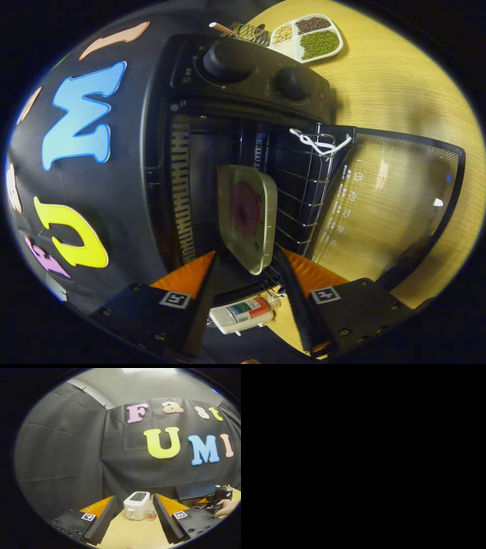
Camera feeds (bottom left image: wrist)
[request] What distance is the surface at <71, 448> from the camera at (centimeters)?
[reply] 62.8 centimeters
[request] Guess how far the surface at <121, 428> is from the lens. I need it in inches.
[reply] 37.0 inches
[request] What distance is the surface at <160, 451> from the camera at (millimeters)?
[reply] 653 millimeters
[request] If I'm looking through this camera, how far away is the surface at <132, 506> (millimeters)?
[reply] 389 millimeters
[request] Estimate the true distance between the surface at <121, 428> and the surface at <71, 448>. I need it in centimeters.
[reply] 62.7 centimeters
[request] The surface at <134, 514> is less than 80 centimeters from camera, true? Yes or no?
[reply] yes
